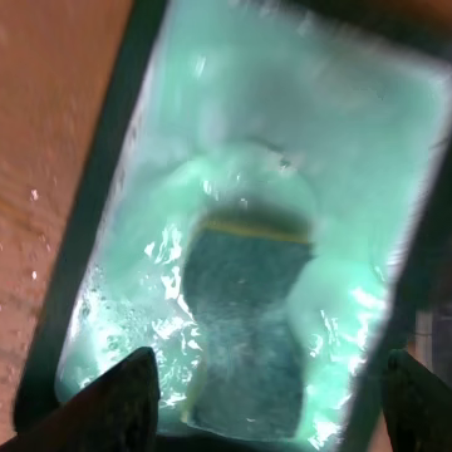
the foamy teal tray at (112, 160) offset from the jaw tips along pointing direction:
15 centimetres
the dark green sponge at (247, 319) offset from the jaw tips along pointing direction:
11 centimetres
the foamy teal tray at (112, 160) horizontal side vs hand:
Left
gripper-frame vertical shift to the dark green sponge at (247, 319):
8 centimetres down
